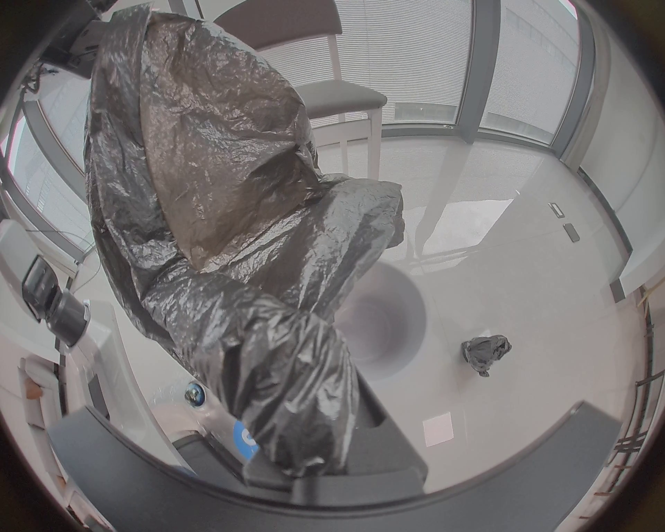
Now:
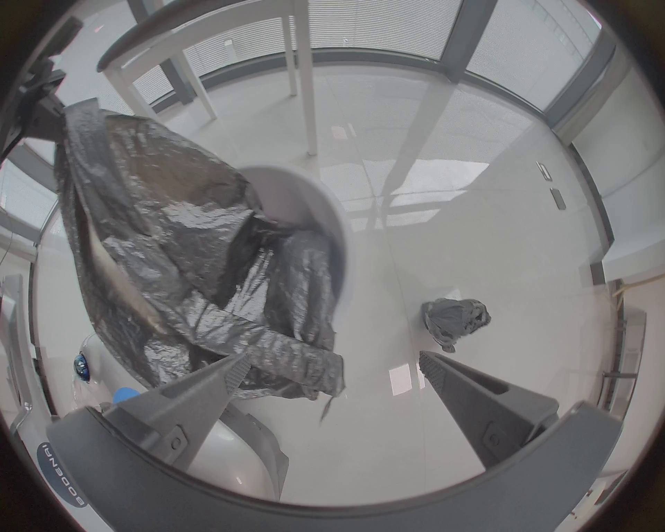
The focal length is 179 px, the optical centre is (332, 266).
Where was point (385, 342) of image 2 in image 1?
[435, 374]
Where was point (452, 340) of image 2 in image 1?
[486, 365]
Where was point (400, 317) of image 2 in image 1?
[446, 354]
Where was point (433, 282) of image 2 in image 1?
[468, 326]
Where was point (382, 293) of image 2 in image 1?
[431, 336]
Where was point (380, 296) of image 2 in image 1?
[429, 339]
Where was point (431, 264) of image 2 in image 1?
[466, 311]
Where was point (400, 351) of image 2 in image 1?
[447, 380]
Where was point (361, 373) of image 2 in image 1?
[417, 400]
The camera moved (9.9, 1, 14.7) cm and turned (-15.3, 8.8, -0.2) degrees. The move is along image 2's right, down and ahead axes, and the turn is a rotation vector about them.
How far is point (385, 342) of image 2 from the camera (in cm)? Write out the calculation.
In image 1: (435, 374)
Lens distortion: too large to triangulate
Depth ≈ 36.6 cm
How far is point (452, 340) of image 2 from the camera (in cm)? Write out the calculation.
In image 1: (486, 365)
Lens distortion: too large to triangulate
Depth ≈ 25.8 cm
